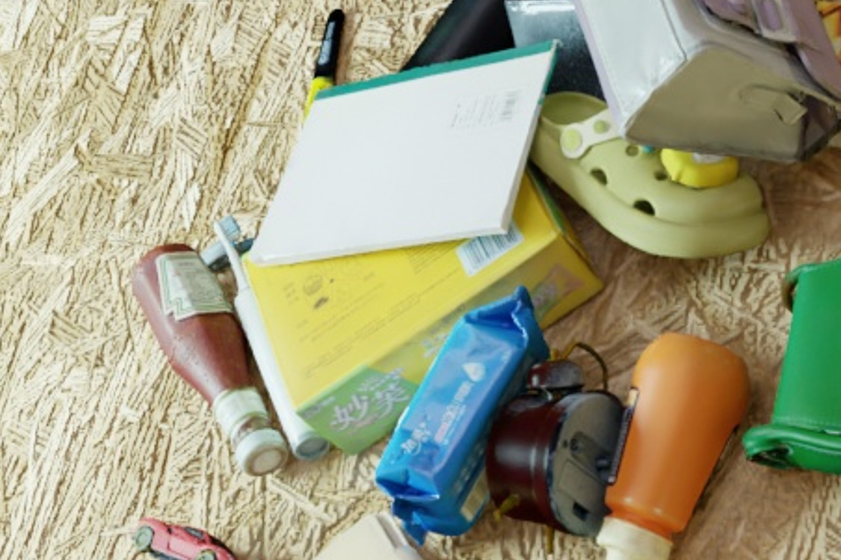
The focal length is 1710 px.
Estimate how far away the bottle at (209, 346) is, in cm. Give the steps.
Opposite edges: (156, 245), (270, 472)
Actual size ≈ 17.9 cm
Apparent size = sqrt((270 - 156)^2 + (472 - 245)^2) = 254 px
Depth = focal length * actual size / apparent size = 1710 * 17.9 / 254 = 120.5 cm
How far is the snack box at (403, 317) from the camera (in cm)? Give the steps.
Opposite edges: (278, 374), (557, 205)
Actual size ≈ 21.7 cm
Apparent size = sqrt((557 - 278)^2 + (374 - 205)^2) = 326 px
Depth = focal length * actual size / apparent size = 1710 * 21.7 / 326 = 113.8 cm
